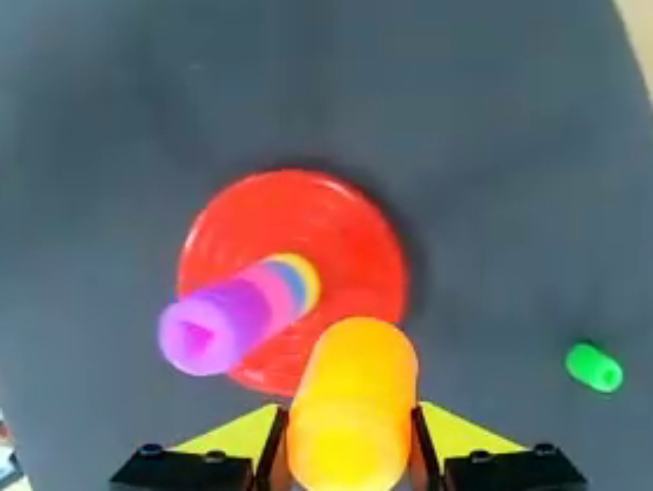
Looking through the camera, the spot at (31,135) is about 0.405 m away.
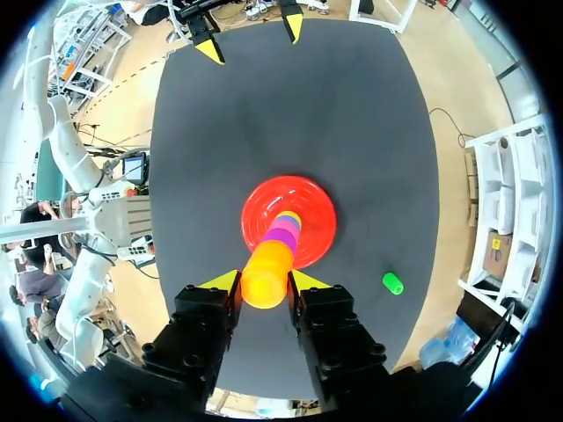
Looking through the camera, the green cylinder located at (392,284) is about 0.274 m away.
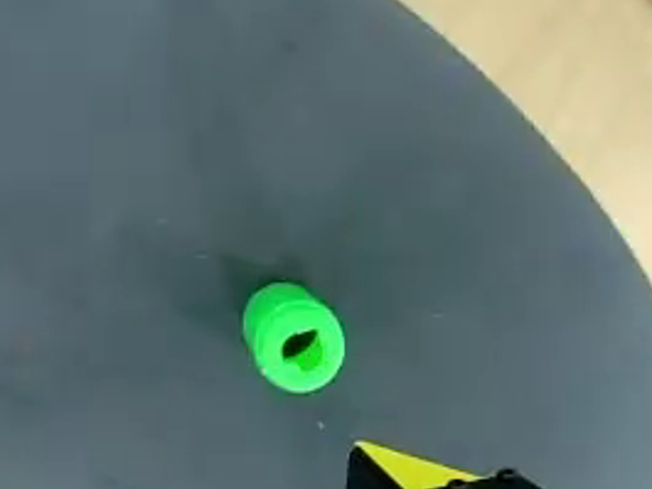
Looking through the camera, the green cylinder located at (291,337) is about 0.141 m away.
